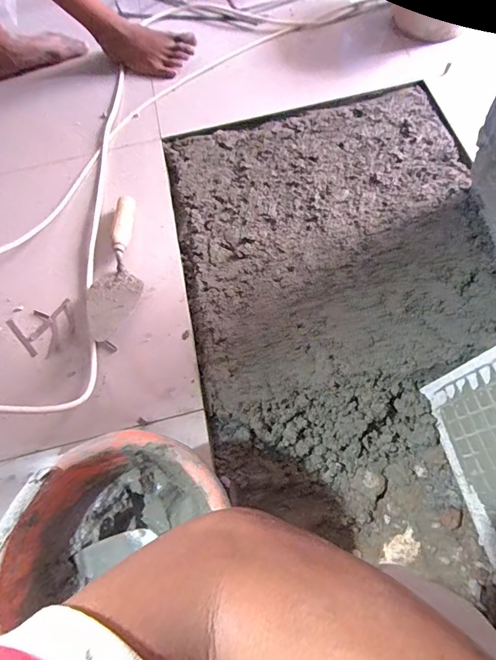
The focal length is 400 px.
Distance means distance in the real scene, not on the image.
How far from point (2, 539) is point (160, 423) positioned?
231mm

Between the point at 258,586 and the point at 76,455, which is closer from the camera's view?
the point at 258,586

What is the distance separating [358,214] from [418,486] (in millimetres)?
470

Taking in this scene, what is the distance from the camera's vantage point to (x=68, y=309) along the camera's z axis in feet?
2.289

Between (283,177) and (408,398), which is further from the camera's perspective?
(283,177)

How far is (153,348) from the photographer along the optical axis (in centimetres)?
67.3

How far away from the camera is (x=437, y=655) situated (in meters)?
0.157

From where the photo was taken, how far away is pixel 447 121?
765 millimetres

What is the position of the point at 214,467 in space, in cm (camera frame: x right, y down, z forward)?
(-4.6, 20.2, 60.2)

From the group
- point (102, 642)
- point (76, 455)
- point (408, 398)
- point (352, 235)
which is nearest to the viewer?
point (102, 642)

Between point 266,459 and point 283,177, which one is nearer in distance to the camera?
point 266,459

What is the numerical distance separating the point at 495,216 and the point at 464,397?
1.081 ft

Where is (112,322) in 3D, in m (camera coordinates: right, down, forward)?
(-0.222, -0.015, 0.679)

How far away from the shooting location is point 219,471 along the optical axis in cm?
60.2

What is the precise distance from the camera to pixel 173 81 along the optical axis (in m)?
0.867

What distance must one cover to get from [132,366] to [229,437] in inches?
7.74

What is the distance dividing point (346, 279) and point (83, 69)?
87.0 centimetres

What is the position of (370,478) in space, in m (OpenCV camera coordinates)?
(0.184, 0.221, 0.591)

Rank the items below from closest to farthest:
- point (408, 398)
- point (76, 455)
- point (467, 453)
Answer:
1. point (76, 455)
2. point (467, 453)
3. point (408, 398)

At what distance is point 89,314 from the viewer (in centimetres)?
67.5

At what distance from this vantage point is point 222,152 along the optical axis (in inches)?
31.55

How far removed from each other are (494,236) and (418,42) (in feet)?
1.652

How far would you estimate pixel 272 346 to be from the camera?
0.641m
